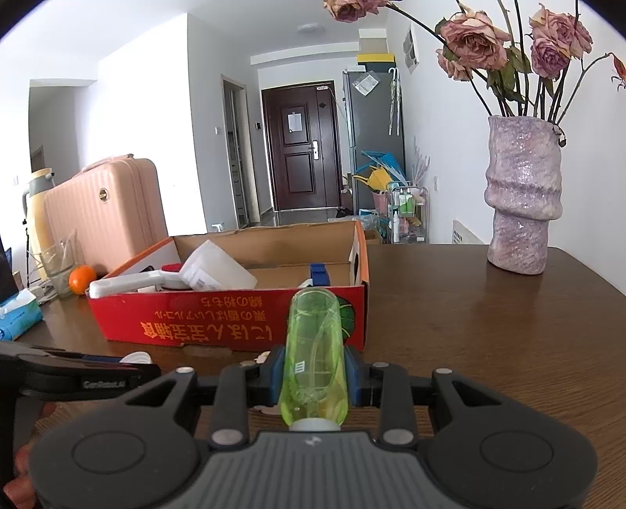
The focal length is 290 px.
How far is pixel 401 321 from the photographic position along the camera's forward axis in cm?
30.1

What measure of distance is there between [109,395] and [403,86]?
284.5 centimetres

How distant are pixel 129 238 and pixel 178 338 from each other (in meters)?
0.32

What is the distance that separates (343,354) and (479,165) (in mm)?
1140

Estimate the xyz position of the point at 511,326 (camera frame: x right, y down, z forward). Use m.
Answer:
(0.216, 0.047, 0.264)

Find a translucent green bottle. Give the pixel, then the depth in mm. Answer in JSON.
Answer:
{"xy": [313, 364], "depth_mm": 120}

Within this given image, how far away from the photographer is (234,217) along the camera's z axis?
3.42 meters

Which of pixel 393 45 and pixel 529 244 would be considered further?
pixel 393 45

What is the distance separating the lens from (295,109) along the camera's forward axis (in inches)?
157.33

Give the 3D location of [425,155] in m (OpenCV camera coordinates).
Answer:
(0.767, -0.884, 1.778)

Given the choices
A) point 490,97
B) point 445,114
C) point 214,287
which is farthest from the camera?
point 445,114

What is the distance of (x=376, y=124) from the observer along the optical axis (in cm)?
251.8

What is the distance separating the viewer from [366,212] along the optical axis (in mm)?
2791

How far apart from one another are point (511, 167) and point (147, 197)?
0.65m

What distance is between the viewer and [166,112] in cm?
222.4

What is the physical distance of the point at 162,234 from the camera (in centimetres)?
56.7

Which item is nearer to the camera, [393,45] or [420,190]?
[420,190]

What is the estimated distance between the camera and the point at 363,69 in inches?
90.15
